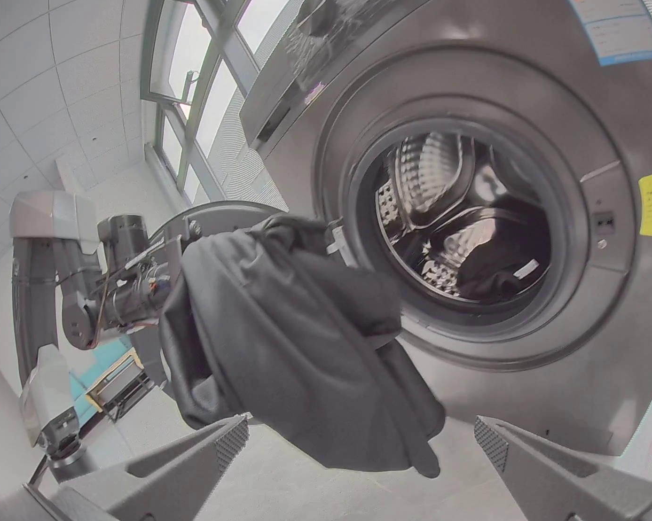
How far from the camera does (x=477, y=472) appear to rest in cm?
31.9

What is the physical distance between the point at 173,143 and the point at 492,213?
10.603ft

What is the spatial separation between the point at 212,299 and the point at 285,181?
1.093 feet

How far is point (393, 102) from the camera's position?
251 mm

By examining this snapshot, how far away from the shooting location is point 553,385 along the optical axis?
9.20 inches

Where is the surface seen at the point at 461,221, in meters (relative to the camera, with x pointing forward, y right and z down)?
(0.533, 0.321, -0.101)

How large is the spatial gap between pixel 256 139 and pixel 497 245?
1.573 ft

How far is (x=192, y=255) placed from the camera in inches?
7.85

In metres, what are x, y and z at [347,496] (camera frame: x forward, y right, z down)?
(0.414, 0.034, 0.558)

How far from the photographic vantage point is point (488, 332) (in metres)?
0.297

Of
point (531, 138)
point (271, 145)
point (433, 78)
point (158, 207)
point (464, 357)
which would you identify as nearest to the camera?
point (531, 138)

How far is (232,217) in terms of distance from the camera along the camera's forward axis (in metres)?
0.404

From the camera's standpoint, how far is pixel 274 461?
624mm

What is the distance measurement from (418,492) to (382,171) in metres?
0.637

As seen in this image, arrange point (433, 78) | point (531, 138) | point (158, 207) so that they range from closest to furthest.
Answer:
point (531, 138)
point (433, 78)
point (158, 207)

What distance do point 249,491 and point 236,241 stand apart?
808 millimetres

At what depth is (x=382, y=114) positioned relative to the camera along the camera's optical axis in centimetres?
26.9

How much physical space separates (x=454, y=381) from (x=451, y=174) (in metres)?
0.447

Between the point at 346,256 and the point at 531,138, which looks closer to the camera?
the point at 531,138

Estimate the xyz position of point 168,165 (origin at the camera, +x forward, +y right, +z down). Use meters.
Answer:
(3.009, -2.150, -1.345)

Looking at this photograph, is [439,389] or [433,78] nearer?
[433,78]

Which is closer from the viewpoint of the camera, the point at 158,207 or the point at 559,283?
the point at 559,283

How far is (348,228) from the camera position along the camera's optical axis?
1.364 feet
